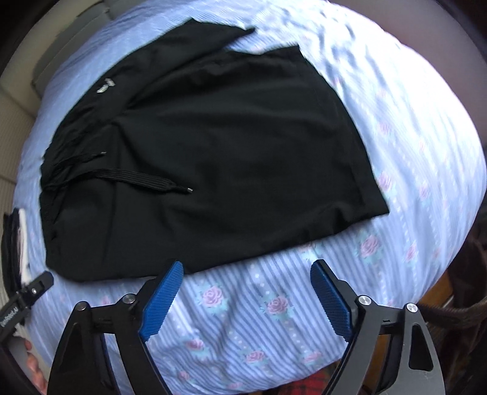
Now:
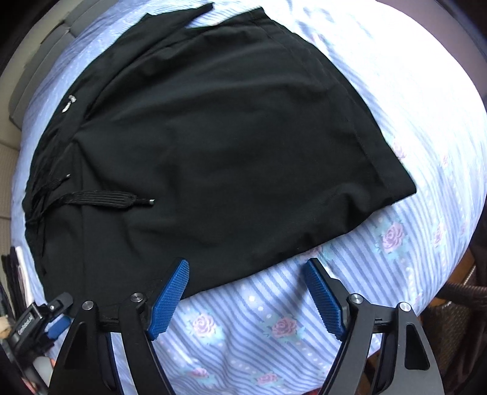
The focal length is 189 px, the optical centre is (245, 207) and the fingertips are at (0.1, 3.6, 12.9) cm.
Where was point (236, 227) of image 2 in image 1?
[253, 223]
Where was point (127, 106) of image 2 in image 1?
[173, 106]
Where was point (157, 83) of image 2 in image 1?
[203, 94]
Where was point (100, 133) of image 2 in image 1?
[144, 123]
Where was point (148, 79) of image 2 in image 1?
[195, 88]
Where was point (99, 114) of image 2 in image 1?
[144, 105]
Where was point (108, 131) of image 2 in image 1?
[152, 123]
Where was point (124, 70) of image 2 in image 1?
[172, 72]
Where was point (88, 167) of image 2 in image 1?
[127, 150]
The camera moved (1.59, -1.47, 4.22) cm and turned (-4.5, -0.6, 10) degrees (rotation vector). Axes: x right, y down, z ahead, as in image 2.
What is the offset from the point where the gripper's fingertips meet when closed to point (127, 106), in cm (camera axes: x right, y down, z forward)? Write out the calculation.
Match in image 1: (173, 106)
Lens distortion: too large to triangulate
Depth by eye ~ 13.9 cm
Right of the camera ~ -11.8 cm
Down from the camera ~ -10.1 cm
Offset = (right, down, depth) - fingertips = (-11.8, -10.1, 13.9) - (0.1, 3.6, 12.9) = (-11.9, -13.7, 1.0) cm
Between the fingers? no
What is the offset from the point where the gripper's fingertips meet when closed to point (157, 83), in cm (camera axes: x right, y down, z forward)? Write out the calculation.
Match in image 1: (203, 94)
Lens distortion: too large to triangulate
Depth by eye ~ 13.7 cm
Right of the camera ~ -8.4 cm
Down from the camera ~ -12.0 cm
Offset = (right, down, depth) - fingertips = (-8.4, -12.0, 13.7) - (0.1, 3.6, 12.9) = (-8.5, -15.6, 0.8) cm
Between the fingers? no
